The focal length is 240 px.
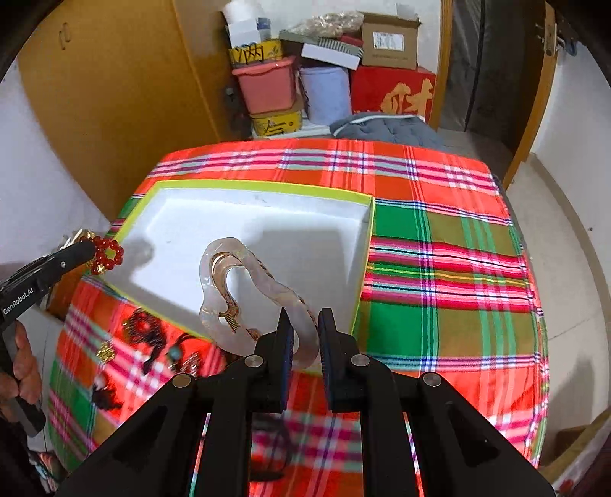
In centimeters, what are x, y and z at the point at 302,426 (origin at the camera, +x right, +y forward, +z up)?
(-0.1, 13.6, -12.0)

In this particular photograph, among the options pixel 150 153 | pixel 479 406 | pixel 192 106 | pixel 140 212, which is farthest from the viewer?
pixel 150 153

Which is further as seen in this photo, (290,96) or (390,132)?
(290,96)

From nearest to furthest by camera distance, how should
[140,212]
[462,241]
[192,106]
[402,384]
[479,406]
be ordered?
[402,384], [479,406], [462,241], [140,212], [192,106]

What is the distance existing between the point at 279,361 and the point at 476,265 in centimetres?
20.7

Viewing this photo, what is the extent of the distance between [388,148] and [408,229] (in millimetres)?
147

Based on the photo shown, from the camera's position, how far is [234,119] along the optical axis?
0.734m

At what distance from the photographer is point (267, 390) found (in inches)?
2.53

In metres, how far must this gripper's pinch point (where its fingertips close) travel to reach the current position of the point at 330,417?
0.079

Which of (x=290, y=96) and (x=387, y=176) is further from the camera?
(x=290, y=96)

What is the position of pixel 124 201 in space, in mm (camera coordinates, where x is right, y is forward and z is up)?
(-818, 826, 255)

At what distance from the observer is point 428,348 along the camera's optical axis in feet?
0.504

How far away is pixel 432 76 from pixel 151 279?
1.190 metres

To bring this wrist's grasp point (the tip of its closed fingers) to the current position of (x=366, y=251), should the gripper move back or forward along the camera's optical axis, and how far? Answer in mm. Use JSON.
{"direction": "forward", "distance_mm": 42}

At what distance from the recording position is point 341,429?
13.1cm

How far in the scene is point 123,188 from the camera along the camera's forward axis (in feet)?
2.498

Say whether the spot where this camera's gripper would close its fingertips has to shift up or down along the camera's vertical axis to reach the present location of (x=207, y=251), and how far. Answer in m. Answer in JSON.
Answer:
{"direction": "up", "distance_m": 0.040}

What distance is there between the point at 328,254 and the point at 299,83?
887 mm

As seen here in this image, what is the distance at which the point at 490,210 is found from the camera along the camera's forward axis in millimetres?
215

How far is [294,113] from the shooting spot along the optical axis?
31.53 inches

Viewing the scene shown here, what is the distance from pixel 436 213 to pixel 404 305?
0.375ft

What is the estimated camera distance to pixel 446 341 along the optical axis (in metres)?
0.153

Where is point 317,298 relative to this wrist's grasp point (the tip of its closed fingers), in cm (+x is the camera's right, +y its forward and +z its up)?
(1.0, 5.9, 0.3)

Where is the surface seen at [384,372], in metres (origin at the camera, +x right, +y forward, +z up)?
(0.026, 0.066, -0.037)

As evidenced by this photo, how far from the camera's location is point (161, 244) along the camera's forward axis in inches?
9.54

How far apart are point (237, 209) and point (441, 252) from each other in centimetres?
21.7

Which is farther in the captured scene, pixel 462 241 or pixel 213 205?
pixel 213 205
